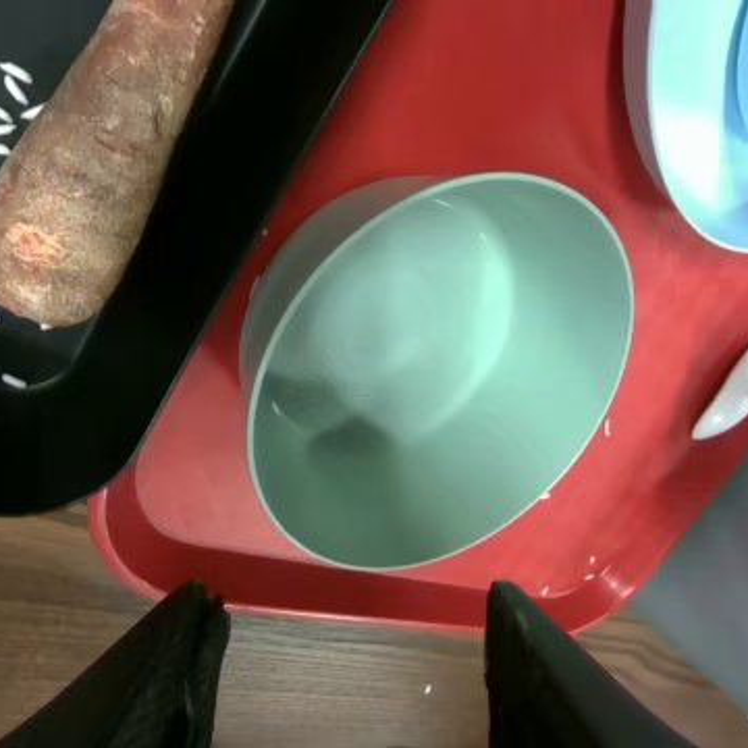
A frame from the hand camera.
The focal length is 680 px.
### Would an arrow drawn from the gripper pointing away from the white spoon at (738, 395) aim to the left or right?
left

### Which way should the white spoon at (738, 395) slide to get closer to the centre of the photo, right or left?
left

